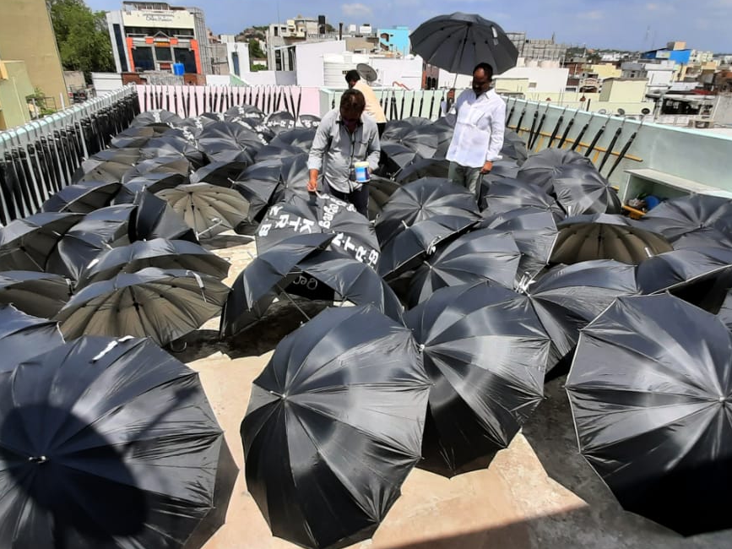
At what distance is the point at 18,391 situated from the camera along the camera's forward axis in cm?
275

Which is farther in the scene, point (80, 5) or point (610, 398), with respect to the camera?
point (80, 5)

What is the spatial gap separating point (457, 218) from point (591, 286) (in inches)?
66.6

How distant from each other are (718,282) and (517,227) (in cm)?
191

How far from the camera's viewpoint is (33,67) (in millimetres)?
31954

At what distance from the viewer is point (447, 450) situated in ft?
10.6

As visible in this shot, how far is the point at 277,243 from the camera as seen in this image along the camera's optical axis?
4731 mm

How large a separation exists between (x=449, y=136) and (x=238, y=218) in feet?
18.2

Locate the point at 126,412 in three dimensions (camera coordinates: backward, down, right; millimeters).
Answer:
(-2706, 772, -1337)

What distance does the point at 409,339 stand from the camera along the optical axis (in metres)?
3.13

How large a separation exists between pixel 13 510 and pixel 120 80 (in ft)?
149

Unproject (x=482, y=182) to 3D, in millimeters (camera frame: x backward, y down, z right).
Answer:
(-7102, -1366, 1744)

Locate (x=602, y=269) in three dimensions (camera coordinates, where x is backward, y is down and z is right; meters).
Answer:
(-4.30, -0.05, 2.15)

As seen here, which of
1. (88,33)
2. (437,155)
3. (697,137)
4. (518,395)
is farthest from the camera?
(88,33)

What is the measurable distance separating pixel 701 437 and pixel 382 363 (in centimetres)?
189

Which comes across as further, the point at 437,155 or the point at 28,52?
the point at 28,52

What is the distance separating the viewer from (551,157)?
8223 millimetres

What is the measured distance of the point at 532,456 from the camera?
3.79 meters

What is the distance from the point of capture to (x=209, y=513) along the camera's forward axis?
335 centimetres

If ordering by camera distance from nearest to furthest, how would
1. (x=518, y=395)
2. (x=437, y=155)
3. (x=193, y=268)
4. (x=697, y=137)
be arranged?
(x=518, y=395) → (x=193, y=268) → (x=697, y=137) → (x=437, y=155)

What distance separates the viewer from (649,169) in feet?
26.8

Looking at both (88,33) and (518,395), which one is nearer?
(518,395)

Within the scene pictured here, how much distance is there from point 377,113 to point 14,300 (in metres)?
8.00
